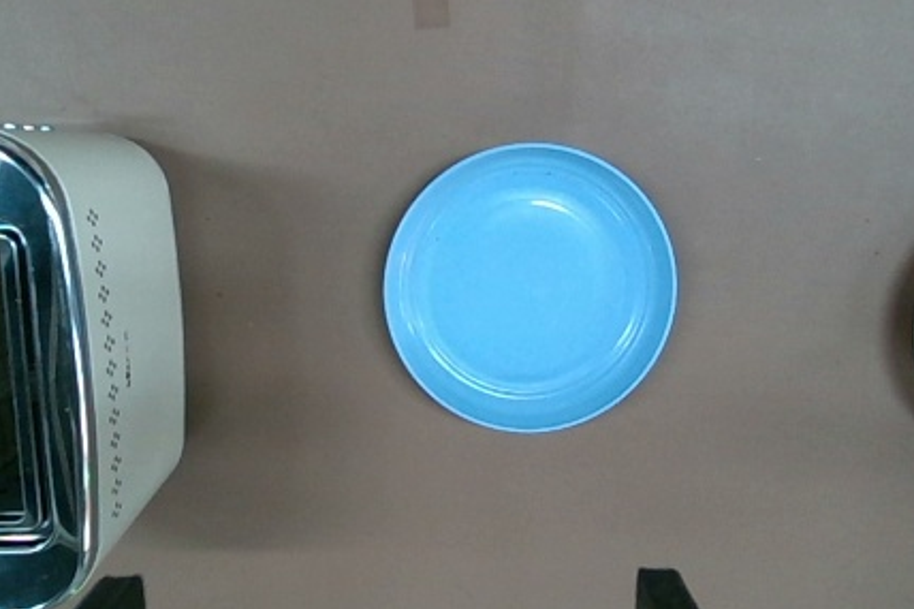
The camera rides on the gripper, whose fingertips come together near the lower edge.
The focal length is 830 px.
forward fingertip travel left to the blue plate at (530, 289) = 41.5 cm.
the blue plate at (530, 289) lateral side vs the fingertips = Right.
